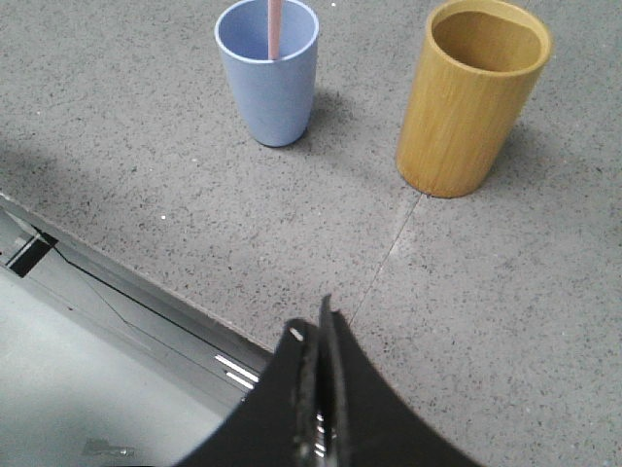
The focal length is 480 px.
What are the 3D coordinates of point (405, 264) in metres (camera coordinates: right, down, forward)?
(0.076, 0.033, 0.372)

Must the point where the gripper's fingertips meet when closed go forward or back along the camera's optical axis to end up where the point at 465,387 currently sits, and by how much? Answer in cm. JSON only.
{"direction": "forward", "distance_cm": 20.6}

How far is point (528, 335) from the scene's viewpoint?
34.1 cm

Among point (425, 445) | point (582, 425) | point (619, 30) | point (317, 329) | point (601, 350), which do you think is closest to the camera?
point (425, 445)

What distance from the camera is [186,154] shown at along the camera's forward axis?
1.423 ft

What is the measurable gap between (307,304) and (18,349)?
116.7 cm

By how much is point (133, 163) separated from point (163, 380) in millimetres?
892

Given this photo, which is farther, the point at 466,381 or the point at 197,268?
the point at 197,268

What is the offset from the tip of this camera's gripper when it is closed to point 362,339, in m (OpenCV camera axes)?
(0.036, 0.051, 0.225)

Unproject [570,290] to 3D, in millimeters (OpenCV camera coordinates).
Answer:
(196, 51, 359)

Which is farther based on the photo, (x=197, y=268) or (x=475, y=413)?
(x=197, y=268)

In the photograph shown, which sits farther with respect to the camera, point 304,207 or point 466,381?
point 304,207

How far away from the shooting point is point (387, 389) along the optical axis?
0.266 ft

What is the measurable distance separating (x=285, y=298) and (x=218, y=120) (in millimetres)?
194

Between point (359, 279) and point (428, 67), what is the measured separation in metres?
0.159

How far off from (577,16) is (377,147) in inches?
11.75

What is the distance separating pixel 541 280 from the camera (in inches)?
14.29

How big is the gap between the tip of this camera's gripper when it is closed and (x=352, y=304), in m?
0.242

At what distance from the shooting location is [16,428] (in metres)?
1.124

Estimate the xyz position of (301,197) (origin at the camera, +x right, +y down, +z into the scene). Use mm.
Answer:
(-5, -21, 406)

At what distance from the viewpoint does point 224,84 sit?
48.1 cm

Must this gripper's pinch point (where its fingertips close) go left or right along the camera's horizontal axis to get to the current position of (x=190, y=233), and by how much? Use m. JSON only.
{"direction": "left", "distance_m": 0.099}

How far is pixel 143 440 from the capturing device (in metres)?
1.111

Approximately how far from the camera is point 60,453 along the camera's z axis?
1.095 m

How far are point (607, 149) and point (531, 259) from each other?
144mm

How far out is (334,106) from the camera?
0.462 meters

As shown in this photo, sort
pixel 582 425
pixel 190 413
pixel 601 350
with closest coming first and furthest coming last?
pixel 582 425 → pixel 601 350 → pixel 190 413
